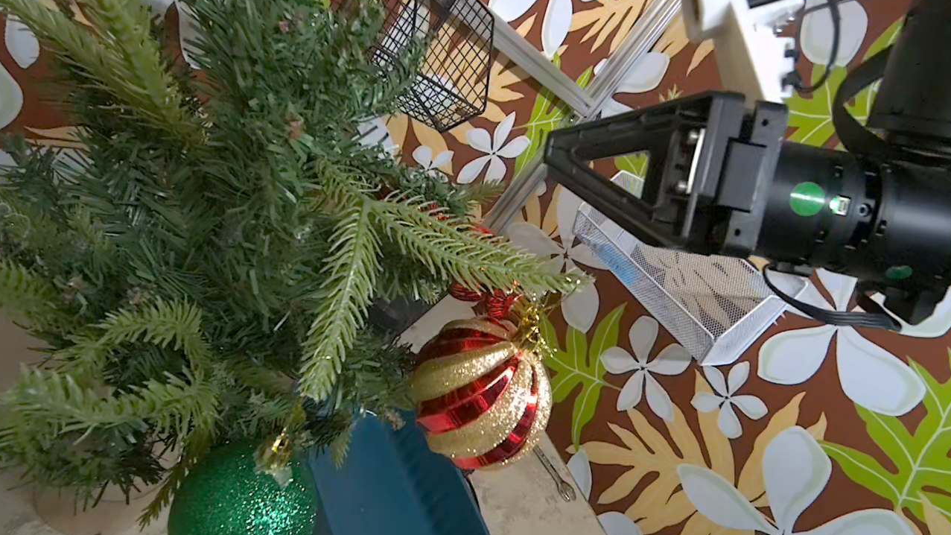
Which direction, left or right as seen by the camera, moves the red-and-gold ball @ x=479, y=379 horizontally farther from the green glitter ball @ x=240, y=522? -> right
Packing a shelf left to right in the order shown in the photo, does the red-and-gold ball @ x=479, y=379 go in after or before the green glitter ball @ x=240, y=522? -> after
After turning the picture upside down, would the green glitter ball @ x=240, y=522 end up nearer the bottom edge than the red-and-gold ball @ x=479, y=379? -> no
